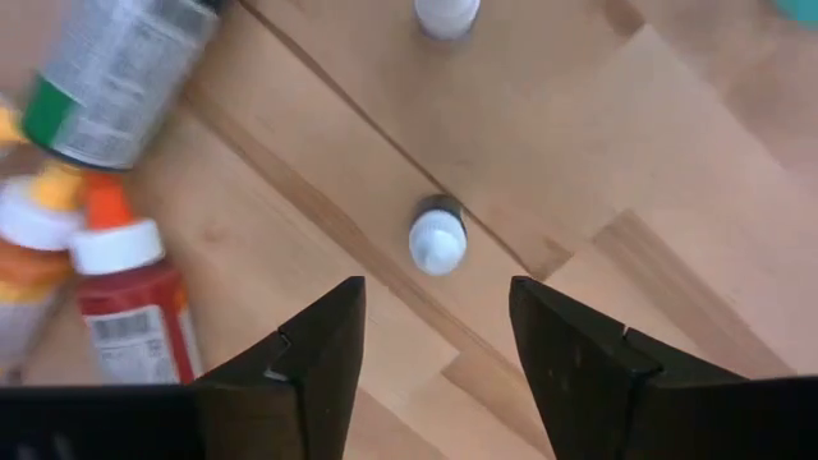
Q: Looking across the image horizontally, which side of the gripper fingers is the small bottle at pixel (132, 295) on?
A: Left
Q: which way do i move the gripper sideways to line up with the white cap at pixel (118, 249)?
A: Left
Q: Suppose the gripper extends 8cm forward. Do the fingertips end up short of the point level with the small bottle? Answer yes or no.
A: No
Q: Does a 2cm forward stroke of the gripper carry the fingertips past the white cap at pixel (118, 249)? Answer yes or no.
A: No
